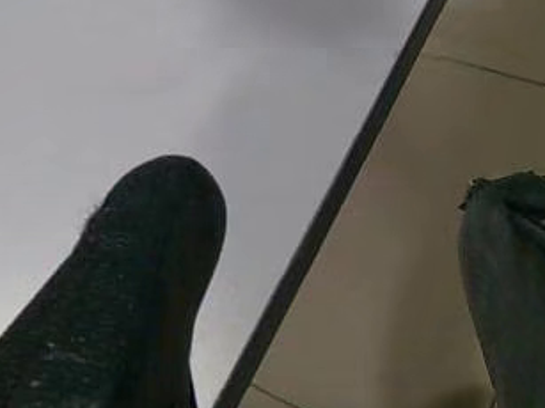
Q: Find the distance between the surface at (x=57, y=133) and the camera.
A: 23.0cm
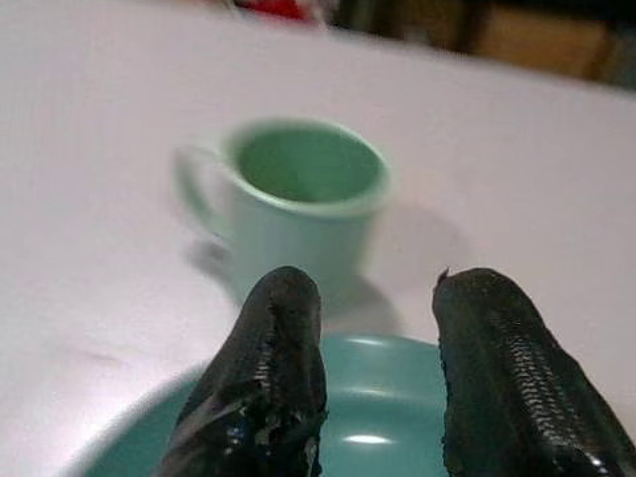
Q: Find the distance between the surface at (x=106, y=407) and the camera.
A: 23.2cm
